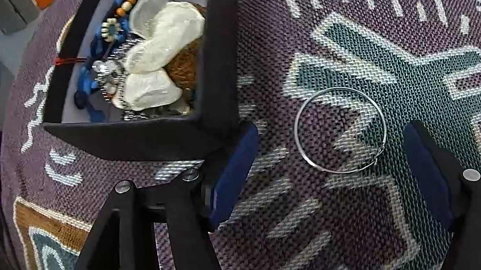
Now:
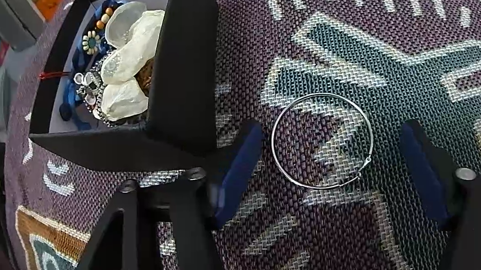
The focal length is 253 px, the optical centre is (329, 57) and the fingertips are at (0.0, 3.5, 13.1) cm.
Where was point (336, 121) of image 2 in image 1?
[353, 112]
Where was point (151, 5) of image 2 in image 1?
out of view
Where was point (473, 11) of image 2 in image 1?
[471, 20]
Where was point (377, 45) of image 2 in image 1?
[387, 46]
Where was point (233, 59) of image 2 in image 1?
[254, 52]
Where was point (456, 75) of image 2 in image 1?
[456, 76]
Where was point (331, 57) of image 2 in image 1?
[347, 55]
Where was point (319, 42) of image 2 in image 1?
[336, 41]
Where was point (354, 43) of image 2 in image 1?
[368, 43]
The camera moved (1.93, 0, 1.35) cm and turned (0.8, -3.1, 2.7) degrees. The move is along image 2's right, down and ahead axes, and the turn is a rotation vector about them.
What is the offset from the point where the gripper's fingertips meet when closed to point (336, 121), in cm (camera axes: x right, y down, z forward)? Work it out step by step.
Match in image 1: (353, 112)
Lens distortion: small
Corrected for the turn = (353, 112) rotated by (-0.8, 3.1, -2.7) degrees = (370, 115)
Shift in x = 370 − 336 = 34 px
Pixels from centre = 370 − 329 = 41 px
Depth = (focal length × move right − pixels from centre × move ahead) ÷ shift = (253 × 1.93 − 41 × 1.35) ÷ 34 = (488.29 − 55.35) ÷ 34 = 432.94 ÷ 34 = 12.7 cm
Right of the camera = (x − centre x) × depth ÷ focal length = (336 − 329) × 12.7 ÷ 253 = 0.4 cm
Down from the camera = (y − centre y) × depth ÷ focal length = (121 − 57) × 12.7 ÷ 253 = 3.2 cm
Offset = (right, down, depth) − fingertips = (0.4, 3.2, 12.7) − (0.0, 3.5, 13.1) = (0.4, -0.3, -0.4) cm
Would the fingertips close on that exact spot? yes
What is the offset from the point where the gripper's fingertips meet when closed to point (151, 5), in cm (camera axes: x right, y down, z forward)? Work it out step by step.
Match in image 1: out of view, so can't triangulate
Depth ≈ 13.7 cm
Right of the camera ≈ -12.0 cm
Down from the camera ≈ -3.5 cm
Offset = (right, down, depth) − fingertips = (-12.0, -3.5, 13.7) − (0.0, 3.5, 13.1) = (-12.0, -7.0, 0.6) cm
Would the fingertips close on that exact spot? no
